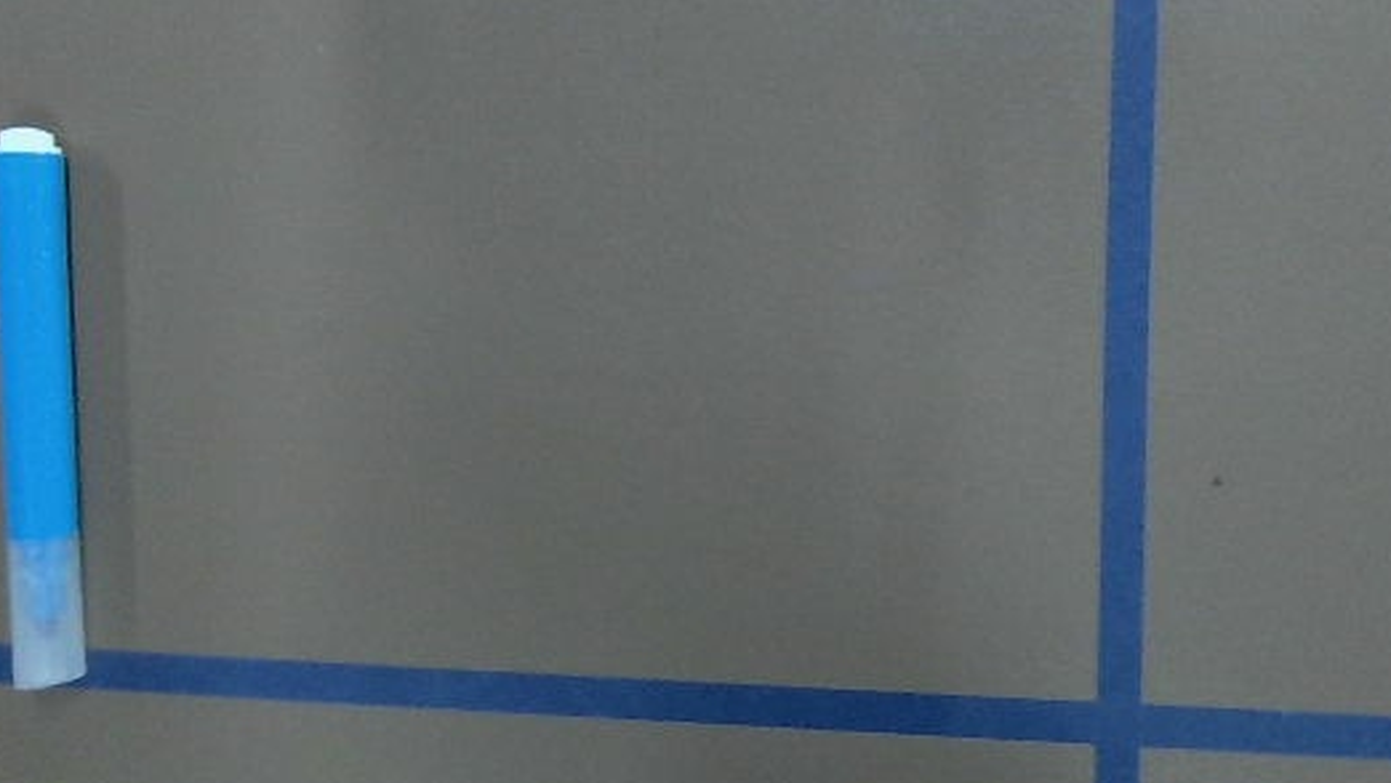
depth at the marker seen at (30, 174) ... 29.2 centimetres
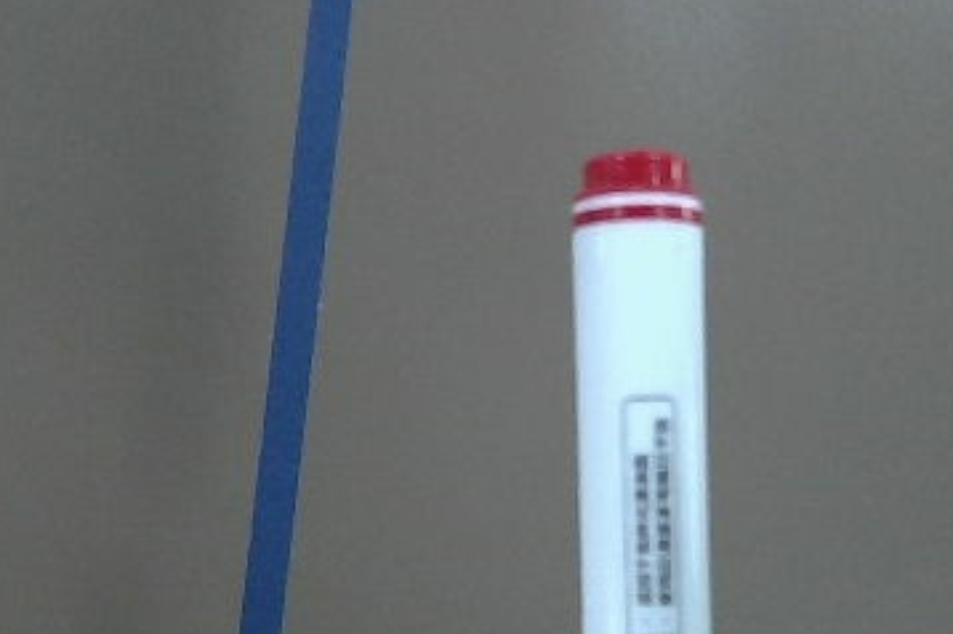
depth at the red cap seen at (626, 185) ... 13.5 centimetres
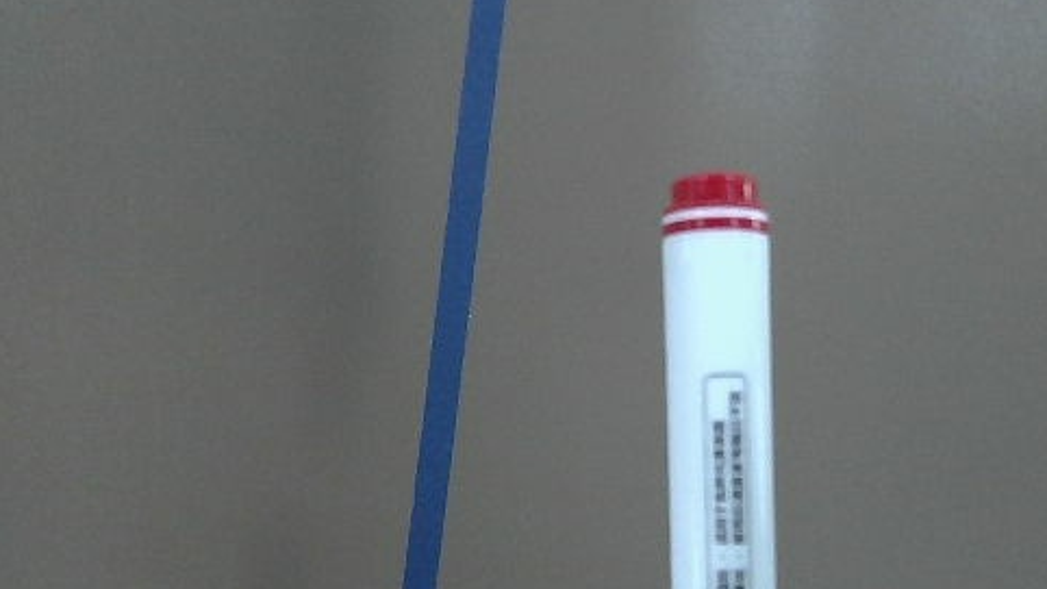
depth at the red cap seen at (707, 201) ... 13.6 centimetres
